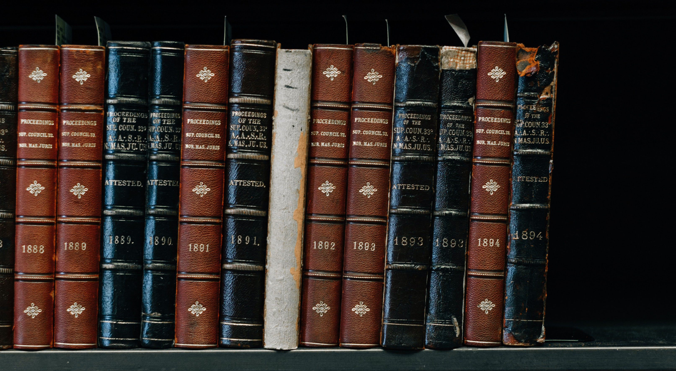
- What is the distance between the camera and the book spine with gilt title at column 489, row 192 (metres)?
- 0.474 metres
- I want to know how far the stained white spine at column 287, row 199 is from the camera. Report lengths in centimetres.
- 46.6 centimetres
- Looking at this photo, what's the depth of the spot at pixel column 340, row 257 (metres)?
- 0.477 metres
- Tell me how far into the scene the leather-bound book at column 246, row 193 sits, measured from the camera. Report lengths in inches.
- 18.4 inches
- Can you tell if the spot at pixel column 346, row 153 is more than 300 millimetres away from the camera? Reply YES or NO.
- YES
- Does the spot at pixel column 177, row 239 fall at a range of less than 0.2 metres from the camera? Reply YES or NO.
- NO
